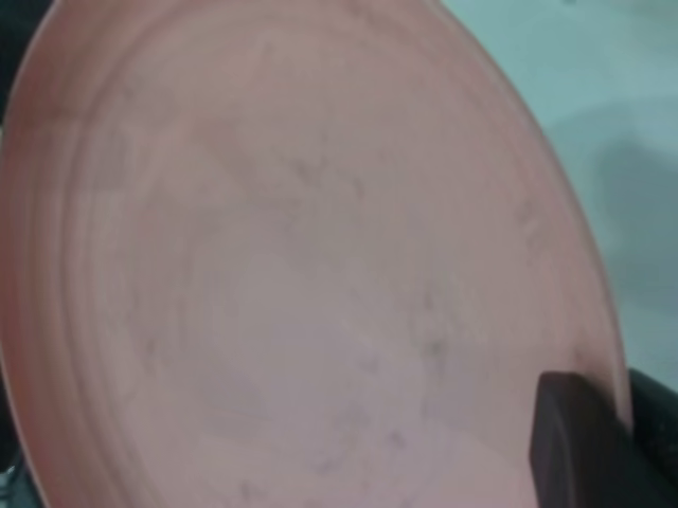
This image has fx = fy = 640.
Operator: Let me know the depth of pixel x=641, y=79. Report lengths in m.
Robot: It's roughly 0.268 m from the lens.
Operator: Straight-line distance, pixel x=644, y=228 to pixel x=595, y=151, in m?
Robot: Roughly 0.041 m.
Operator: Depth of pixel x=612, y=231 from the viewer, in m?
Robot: The camera is 0.272 m from pixel x=612, y=231.
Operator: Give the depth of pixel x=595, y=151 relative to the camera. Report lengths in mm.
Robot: About 282 mm.
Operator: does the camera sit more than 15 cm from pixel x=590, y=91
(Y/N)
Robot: Y
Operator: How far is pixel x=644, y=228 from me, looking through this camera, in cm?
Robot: The camera is 26.1 cm from pixel x=644, y=228.
